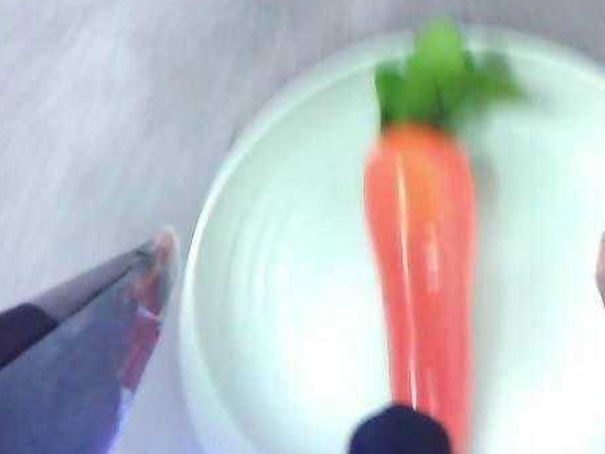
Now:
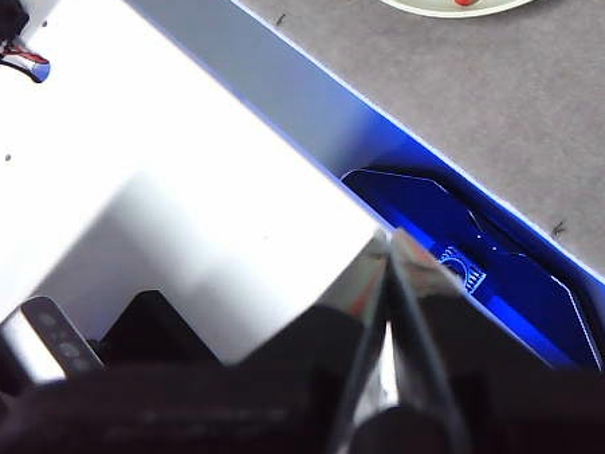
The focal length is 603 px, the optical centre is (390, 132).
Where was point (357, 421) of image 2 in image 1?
on the gripper
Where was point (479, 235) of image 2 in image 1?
out of view
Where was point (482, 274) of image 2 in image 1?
out of view
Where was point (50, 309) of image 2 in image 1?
out of view
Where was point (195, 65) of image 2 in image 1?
out of view
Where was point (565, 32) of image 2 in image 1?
out of view
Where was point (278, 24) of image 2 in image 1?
out of view
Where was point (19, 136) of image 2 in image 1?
out of view
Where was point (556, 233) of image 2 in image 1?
out of view
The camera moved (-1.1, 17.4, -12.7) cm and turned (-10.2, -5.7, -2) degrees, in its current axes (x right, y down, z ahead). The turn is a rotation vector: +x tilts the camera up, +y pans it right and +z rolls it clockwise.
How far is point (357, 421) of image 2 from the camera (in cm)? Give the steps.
Same point in image 1: it moves with the camera, so can't triangulate
Depth by eye ≈ 8.5 cm
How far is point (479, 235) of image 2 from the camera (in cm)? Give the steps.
Same point in image 1: out of view, so can't triangulate
Depth by eye ≈ 98.0 cm
